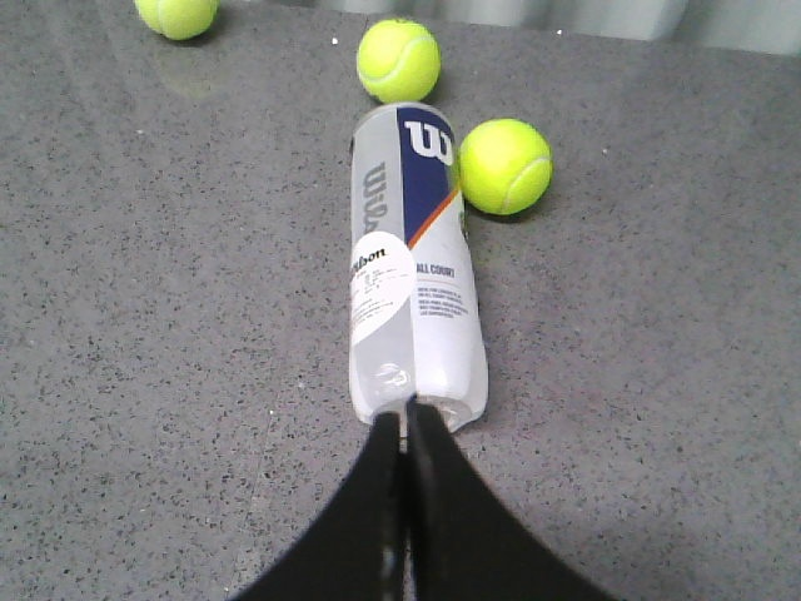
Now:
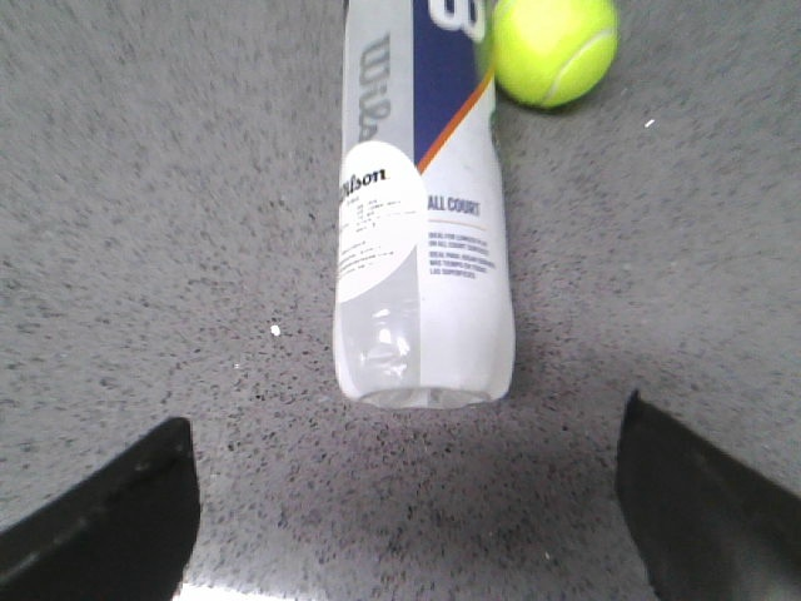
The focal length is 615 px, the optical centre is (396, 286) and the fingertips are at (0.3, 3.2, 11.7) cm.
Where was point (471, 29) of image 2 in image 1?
[443, 156]
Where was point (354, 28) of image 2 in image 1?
[359, 161]
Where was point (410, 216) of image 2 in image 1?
[403, 278]
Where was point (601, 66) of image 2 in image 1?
[542, 182]
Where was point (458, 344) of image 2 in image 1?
[443, 363]
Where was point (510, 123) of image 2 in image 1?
[478, 229]
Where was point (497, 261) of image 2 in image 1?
[469, 309]
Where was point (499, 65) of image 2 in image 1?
[465, 185]
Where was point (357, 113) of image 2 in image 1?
[362, 215]
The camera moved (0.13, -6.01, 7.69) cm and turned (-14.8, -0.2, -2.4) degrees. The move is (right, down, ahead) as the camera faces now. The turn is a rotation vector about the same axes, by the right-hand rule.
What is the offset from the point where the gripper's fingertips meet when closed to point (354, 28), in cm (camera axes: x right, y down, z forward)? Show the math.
Match in image 1: (359, 161)
Lens distortion: small
Without the rotation = (359, 161) rotated by (14.8, 0.2, 2.4) degrees = (367, -19)
Disparity in y = -19 - 28 = -47 px
Pixels from centre = -19 - 286 = -305 px
Depth = (focal length · move down - pixels from centre · move ahead) / disparity = (615 · (-6.01) - (-305) · 7.69) / (-47) = (-3696.15 - (-2345.45)) / (-47) = -1350.7 / (-47) = 28.7 cm
Right of the camera ≈ -1.9 cm
Down from the camera ≈ -11.9 cm
Offset = (right, down, depth) - fingertips = (-1.9, -11.9, 28.7) - (0.3, 3.2, 11.7) = (-2.2, -15.1, 17.0) cm
Between the fingers? no
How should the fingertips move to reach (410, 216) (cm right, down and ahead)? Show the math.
Match in image 1: (403, 278)
Lens distortion: small
Without the rotation = (403, 278) rotated by (14.8, 0.2, 2.4) degrees = (409, 115)
Disparity in y = 115 - 216 = -101 px
Pixels from centre = 115 - 286 = -171 px
Depth = (focal length · move down - pixels from centre · move ahead) / disparity = (615 · (-6.01) - (-171) · 7.69) / (-101) = (-3696.15 - (-1314.99)) / (-101) = -2381.16 / (-101) = 23.6 cm
Right of the camera = (x - centre x) · depth / focal length = (410 - 396) · 23.6 / 615 = 0.5 cm
Down from the camera = (y - centre y) · depth / focal length = (216 - 286) · 23.6 / 615 = -2.7 cm
Offset = (right, down, depth) - fingertips = (0.5, -2.7, 23.6) - (0.3, 3.2, 11.7) = (0.2, -5.9, 11.9) cm
Between the fingers? no
